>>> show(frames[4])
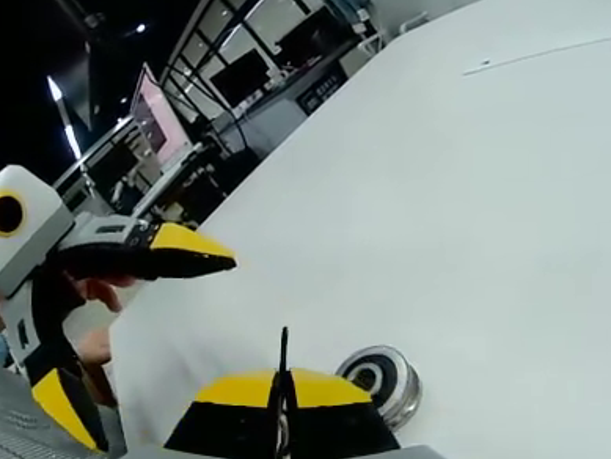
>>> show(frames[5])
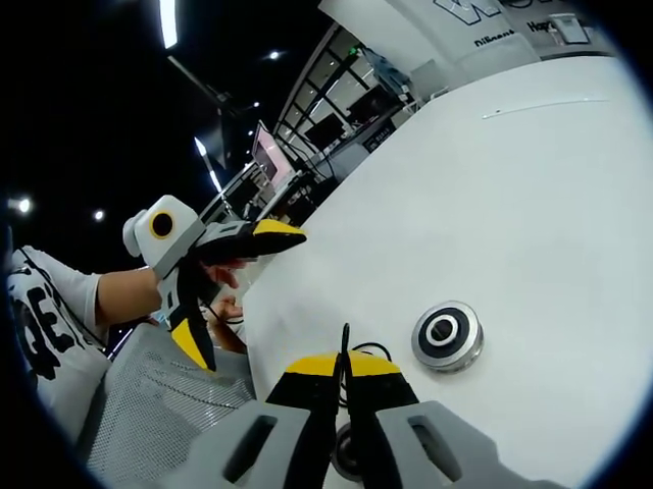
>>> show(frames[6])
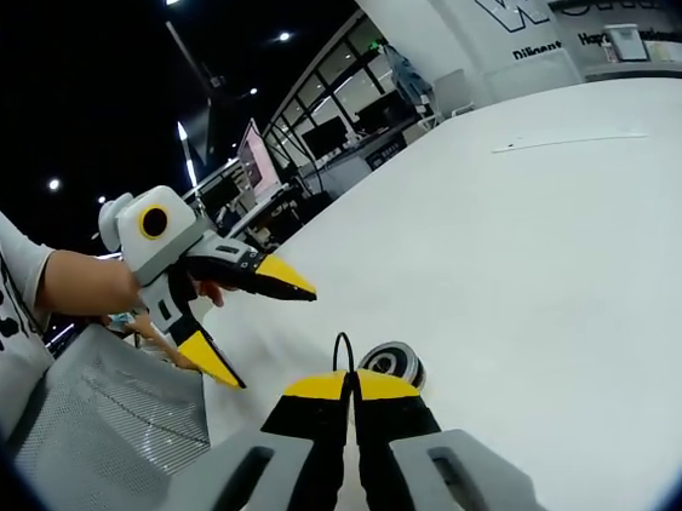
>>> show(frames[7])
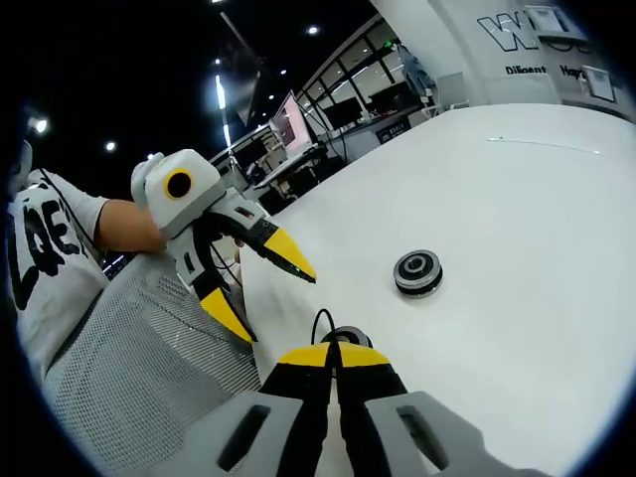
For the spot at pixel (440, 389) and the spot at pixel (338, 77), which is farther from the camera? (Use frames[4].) the spot at pixel (338, 77)
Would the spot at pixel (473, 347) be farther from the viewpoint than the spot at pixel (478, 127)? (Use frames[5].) no
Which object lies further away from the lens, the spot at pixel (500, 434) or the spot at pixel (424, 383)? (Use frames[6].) the spot at pixel (424, 383)
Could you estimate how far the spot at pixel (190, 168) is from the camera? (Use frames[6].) about 156.2 inches
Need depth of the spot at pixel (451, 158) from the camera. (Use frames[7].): about 13.4 inches
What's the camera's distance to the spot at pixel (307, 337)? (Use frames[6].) about 10.0 inches
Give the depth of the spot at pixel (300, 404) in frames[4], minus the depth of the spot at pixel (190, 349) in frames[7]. -3.8 inches
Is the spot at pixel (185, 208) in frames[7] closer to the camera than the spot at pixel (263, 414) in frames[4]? no
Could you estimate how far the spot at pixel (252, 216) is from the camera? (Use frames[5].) about 137.1 inches
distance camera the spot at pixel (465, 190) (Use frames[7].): about 9.4 inches
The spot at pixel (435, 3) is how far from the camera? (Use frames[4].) about 66.7 inches
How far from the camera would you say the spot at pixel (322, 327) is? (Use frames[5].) about 8.6 inches
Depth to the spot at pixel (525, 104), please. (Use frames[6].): about 20.2 inches
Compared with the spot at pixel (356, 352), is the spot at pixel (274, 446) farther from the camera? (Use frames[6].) no
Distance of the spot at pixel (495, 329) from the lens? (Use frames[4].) about 5.3 inches
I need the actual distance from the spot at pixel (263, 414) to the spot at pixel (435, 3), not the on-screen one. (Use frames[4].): about 93.8 inches
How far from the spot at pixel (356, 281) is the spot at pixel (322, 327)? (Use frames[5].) about 2.4 inches
